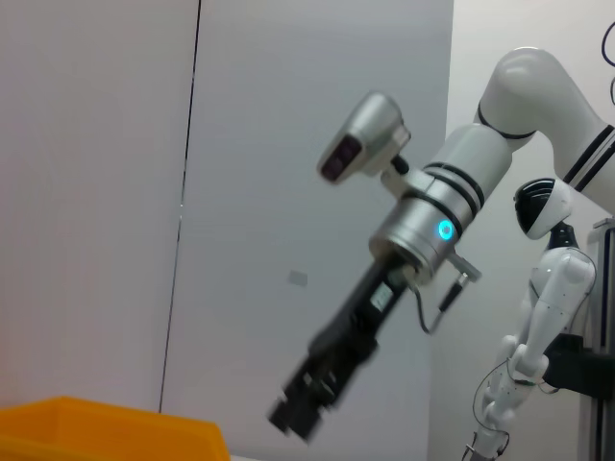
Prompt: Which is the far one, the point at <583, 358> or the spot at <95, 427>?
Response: Given the point at <583, 358> and the spot at <95, 427>, the farther one from the lens is the point at <583, 358>.

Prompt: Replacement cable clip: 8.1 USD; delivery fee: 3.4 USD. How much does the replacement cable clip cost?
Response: The replacement cable clip costs 8.1 USD.

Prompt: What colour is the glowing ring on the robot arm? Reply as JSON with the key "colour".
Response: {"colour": "cyan"}

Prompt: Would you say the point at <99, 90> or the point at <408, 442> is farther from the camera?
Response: Of the point at <99, 90> and the point at <408, 442>, the one with the larger depth is the point at <408, 442>.

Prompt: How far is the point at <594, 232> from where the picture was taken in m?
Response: Relative to the camera, the point at <594, 232> sits at a depth of 2.12m.

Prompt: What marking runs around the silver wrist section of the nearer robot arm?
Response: Dark bands run around it.

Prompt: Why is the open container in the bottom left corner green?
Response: The container in the bottom left corner isn't green; it is orange-yellow.

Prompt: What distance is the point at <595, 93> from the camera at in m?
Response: The point at <595, 93> is at a depth of 2.43m.

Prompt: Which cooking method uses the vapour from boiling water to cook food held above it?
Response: Steaming

